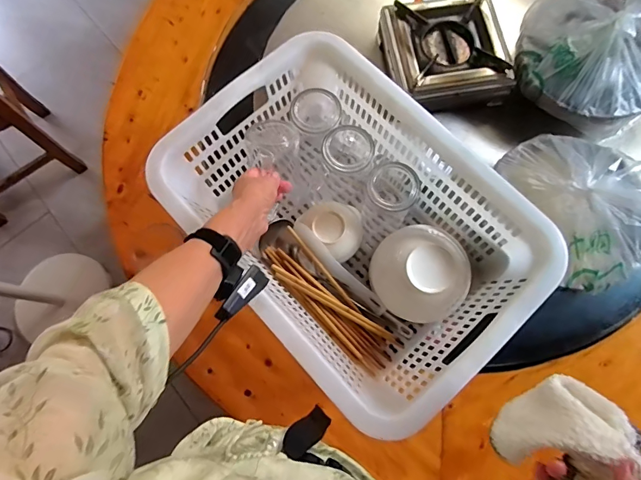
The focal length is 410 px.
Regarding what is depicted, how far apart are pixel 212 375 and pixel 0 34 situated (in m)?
2.05

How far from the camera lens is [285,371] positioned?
0.70 metres

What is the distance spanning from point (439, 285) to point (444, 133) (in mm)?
217

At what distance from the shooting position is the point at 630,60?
0.68m

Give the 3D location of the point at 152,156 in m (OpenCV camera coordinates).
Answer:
(-0.239, -0.119, 0.581)

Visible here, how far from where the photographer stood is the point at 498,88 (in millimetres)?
736

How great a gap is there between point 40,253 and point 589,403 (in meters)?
1.88

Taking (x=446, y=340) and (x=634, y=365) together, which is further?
(x=634, y=365)

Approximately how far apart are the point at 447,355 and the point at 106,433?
42.8cm

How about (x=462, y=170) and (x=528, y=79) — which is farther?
(x=528, y=79)

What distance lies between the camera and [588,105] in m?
0.68

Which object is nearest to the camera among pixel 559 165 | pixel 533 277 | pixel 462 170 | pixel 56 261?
pixel 533 277

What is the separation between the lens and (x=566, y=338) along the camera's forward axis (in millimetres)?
691

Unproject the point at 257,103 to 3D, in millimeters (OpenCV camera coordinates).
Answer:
(-100, -218, 651)

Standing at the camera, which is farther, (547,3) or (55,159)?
(55,159)

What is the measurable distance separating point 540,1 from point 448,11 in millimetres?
160

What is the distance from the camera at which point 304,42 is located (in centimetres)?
62.8

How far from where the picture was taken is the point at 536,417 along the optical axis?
0.39 metres

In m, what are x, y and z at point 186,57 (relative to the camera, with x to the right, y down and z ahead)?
(-0.288, -0.393, 0.878)

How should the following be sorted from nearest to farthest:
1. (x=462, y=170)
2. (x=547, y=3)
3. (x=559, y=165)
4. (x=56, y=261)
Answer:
(x=462, y=170) → (x=559, y=165) → (x=547, y=3) → (x=56, y=261)

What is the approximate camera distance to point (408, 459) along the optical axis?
667 mm

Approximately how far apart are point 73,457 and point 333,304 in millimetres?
454

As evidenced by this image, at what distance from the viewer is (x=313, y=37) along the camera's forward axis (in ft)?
2.05
